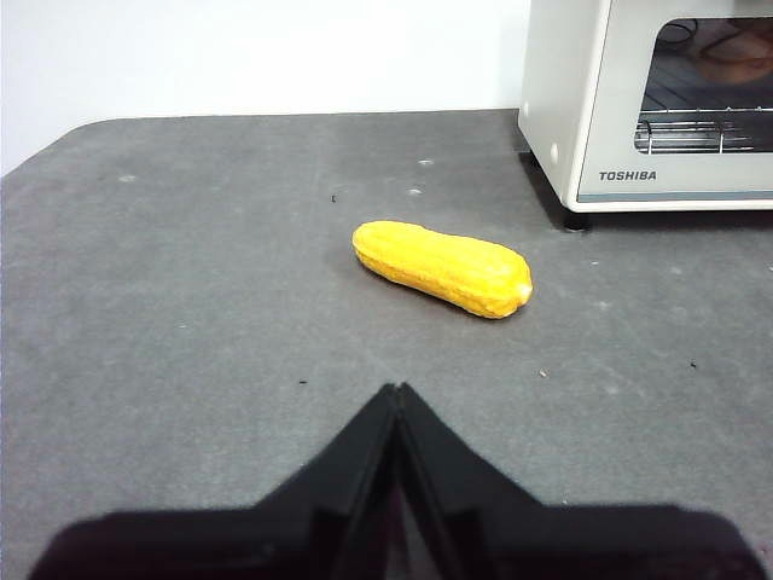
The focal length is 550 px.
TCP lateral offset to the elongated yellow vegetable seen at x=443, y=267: 1.1 inches to the right.
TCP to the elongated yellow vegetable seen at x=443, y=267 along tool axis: 8.6 inches.
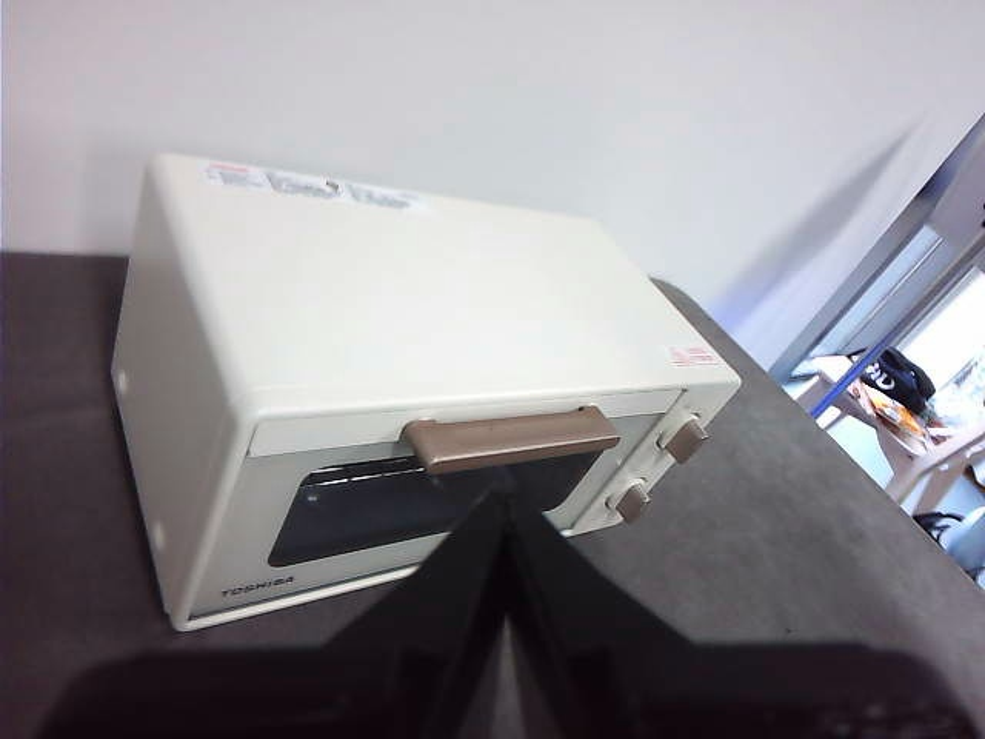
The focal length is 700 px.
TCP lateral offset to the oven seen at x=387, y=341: 2.4 inches to the left.
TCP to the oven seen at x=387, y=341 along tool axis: 9.3 inches.
